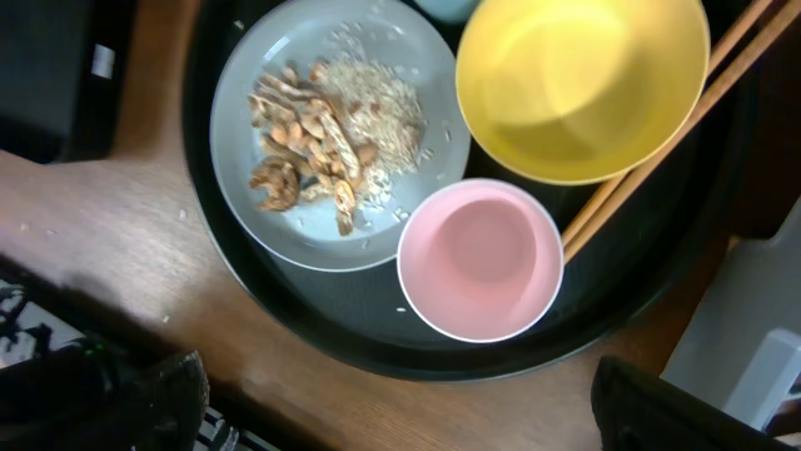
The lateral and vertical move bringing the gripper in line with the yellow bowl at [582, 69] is 11.2 cm right and 5.5 cm up.
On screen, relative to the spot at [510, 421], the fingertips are higher.
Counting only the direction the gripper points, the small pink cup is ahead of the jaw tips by 16.4 cm.
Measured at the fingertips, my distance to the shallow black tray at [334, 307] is 21.2 cm.
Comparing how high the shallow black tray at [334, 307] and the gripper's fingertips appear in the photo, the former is higher.
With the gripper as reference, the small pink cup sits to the right.
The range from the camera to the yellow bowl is 24.5 cm.
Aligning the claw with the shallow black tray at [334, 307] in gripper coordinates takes 4.7 cm left and 10.9 cm down.
